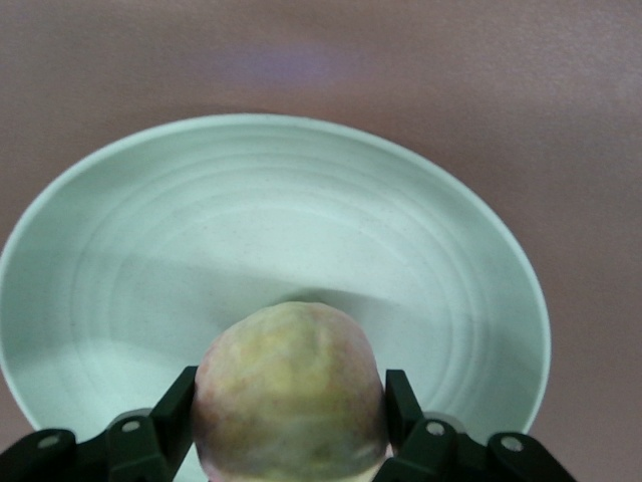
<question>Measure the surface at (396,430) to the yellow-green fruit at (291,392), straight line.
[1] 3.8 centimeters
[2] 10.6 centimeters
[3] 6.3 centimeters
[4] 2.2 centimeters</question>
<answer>1</answer>
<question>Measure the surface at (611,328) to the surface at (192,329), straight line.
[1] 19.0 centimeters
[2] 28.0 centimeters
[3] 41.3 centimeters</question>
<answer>1</answer>
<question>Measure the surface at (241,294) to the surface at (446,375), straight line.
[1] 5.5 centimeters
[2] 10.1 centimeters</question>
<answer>2</answer>
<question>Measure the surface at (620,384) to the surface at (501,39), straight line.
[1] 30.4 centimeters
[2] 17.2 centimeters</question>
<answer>2</answer>
